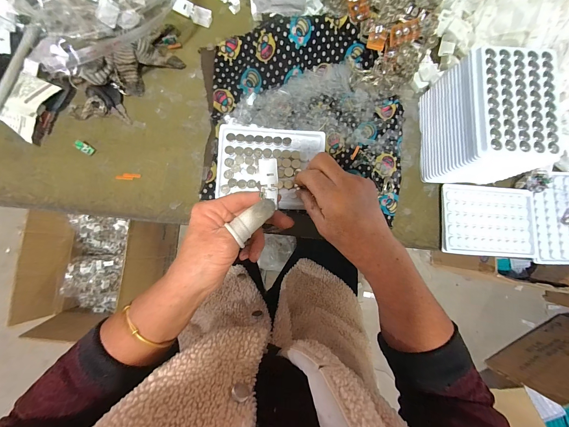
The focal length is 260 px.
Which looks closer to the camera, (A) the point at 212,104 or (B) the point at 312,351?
(B) the point at 312,351

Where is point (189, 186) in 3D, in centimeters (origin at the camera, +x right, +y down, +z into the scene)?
(-12.7, -3.6, 35.1)

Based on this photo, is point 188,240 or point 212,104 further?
point 212,104

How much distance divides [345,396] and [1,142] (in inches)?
19.79

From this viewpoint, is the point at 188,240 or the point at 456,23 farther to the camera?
the point at 456,23

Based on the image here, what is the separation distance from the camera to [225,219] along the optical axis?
0.27 metres

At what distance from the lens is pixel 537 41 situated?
31.0 centimetres

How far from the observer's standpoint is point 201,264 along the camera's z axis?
0.807 ft

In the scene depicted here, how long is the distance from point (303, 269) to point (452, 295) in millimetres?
882

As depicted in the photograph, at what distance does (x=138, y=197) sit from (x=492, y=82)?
17.44 inches

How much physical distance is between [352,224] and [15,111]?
43.0 centimetres

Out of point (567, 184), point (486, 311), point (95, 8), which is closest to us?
point (95, 8)

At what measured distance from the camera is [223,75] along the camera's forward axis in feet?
1.17

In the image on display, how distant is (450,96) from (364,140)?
0.374 ft

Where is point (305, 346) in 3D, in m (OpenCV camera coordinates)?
(0.022, 0.136, 0.263)

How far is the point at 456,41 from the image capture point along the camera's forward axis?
0.34 metres

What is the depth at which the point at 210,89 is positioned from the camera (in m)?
0.36

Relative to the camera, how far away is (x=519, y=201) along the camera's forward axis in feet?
1.17

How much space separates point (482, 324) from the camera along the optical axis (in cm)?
102.4

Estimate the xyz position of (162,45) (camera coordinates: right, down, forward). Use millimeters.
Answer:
(-171, -235, 367)

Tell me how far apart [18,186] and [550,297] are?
1660 millimetres

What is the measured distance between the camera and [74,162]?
34.6cm

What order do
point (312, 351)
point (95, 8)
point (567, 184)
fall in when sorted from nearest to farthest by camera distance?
point (312, 351)
point (95, 8)
point (567, 184)
